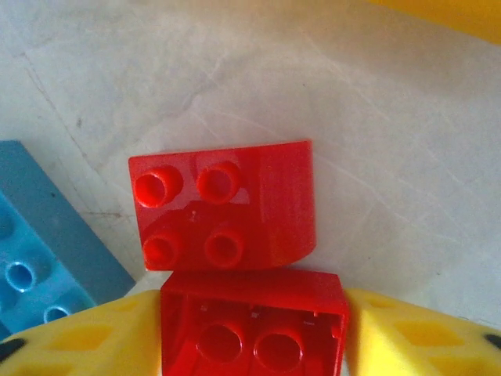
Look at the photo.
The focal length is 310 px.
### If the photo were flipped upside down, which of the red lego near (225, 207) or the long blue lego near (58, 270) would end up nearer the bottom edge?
The red lego.

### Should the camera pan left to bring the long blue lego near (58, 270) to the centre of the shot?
Yes.

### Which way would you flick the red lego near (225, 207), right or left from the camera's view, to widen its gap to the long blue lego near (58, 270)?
Right.

